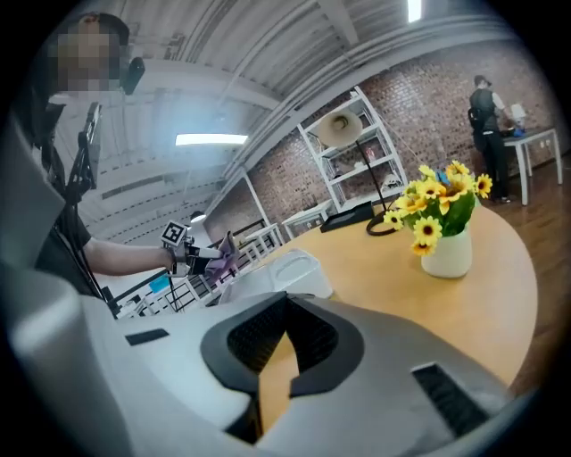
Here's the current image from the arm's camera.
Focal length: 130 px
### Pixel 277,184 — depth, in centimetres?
315.4 centimetres

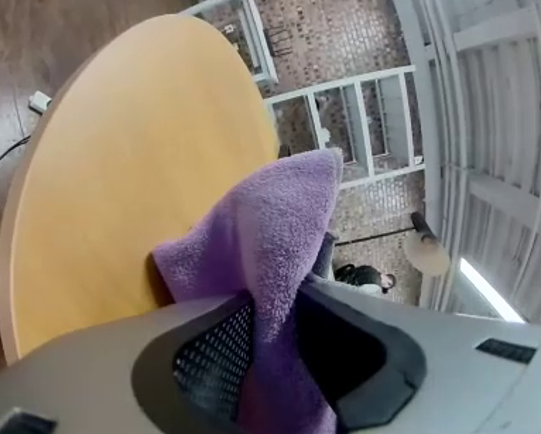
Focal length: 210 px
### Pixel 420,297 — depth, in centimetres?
332.9 centimetres

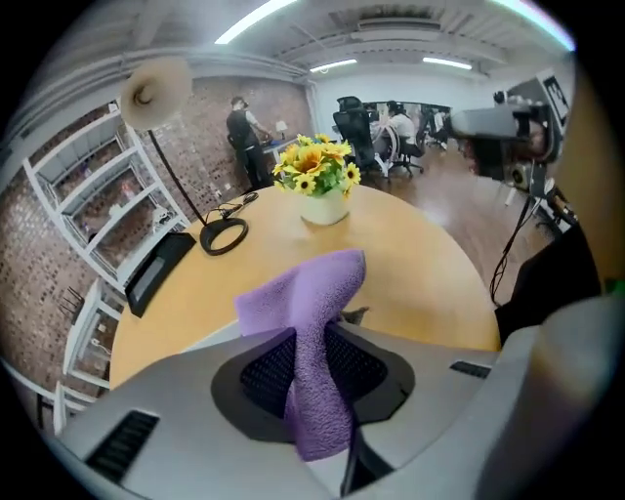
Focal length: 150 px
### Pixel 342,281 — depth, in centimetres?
10.7 centimetres

